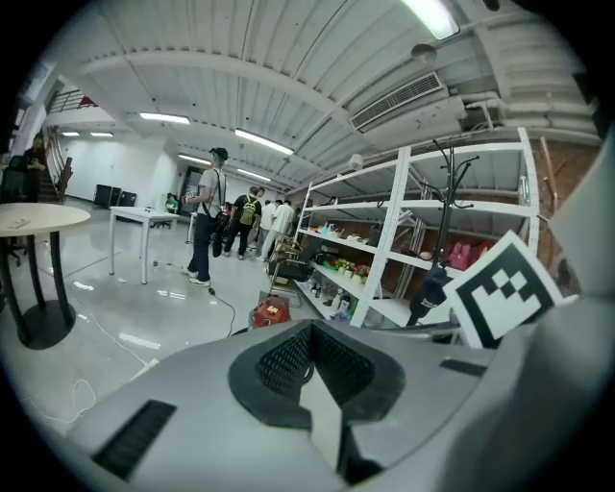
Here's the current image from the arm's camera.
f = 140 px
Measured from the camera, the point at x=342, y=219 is 276.2 centimeters away.
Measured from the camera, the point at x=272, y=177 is 530.6 centimeters away.
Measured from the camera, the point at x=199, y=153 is 401.3 centimeters away.
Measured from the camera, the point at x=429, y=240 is 132.7 centimeters away.
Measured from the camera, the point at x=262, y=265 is 337.6 centimeters away.
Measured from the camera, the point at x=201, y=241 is 152.0 centimeters away.
